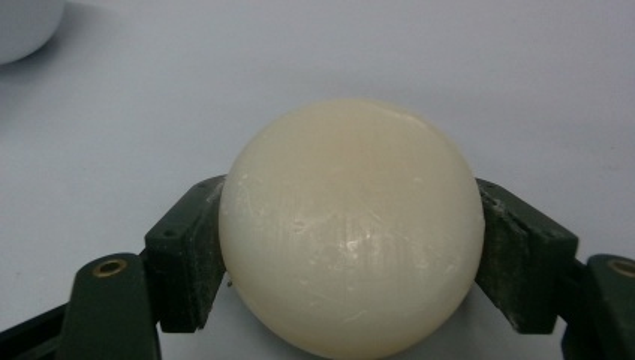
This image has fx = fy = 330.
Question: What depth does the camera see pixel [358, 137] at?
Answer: I'd estimate 8.0 cm.

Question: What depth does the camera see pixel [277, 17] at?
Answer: I'd estimate 16.5 cm.

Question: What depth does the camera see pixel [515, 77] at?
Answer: I'd estimate 13.5 cm.

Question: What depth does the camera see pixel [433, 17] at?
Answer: I'd estimate 15.5 cm.

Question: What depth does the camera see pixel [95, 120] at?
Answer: I'd estimate 14.5 cm.

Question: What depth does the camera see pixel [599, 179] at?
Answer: I'd estimate 11.2 cm.

